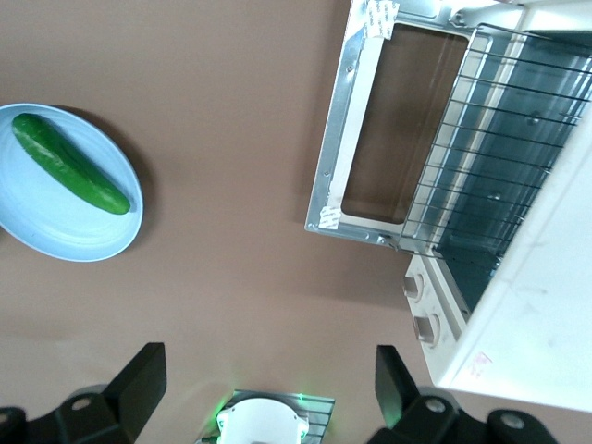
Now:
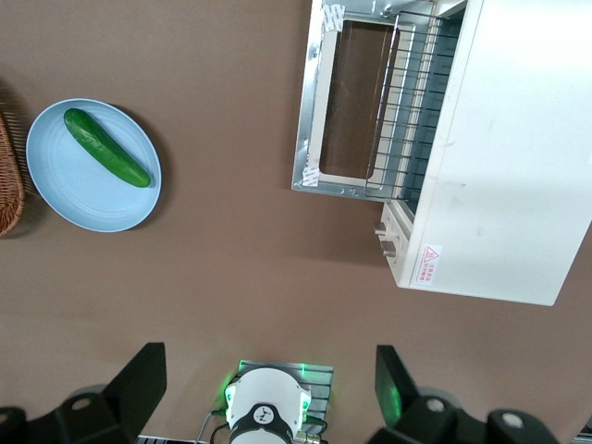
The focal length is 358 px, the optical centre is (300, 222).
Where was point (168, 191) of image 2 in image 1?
[152, 217]
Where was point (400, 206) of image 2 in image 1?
[441, 274]
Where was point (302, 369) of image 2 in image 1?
[300, 398]
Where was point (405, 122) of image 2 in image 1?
[455, 166]
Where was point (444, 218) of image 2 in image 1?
[510, 325]
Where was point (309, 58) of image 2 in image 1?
[341, 71]
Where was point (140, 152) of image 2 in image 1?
[115, 170]
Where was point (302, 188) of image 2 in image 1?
[317, 229]
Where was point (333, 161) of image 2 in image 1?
[357, 194]
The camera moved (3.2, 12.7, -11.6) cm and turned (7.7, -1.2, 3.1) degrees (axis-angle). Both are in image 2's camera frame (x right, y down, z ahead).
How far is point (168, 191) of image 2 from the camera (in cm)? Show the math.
Match in image 1: (152, 217)
Lens distortion: small
Without the rotation = (152, 217) rotated by (-7.7, 1.2, -3.1) degrees = (161, 273)
Shift in y = 273 - 191 = 82 px
Pixels from centre = 273 - 222 = 51 px
Depth = (focal length * move down - pixels from centre * move ahead) / shift = (358 * 12.7 - 51 * (-11.6)) / 82 = (4546.6 - (-591.6)) / 82 = 5138.2 / 82 = 62.7 cm
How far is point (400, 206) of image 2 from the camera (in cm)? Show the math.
Match in image 1: (441, 274)
Lens distortion: small
Without the rotation = (441, 274) rotated by (-7.7, 1.2, -3.1) degrees = (458, 317)
Shift in y = 317 - 206 = 111 px
Pixels from centre = 317 - 222 = 95 px
Depth = (focal length * move down - pixels from centre * move ahead) / shift = (358 * 12.7 - 95 * (-11.6)) / 111 = (4546.6 - (-1102)) / 111 = 5648.6 / 111 = 50.9 cm
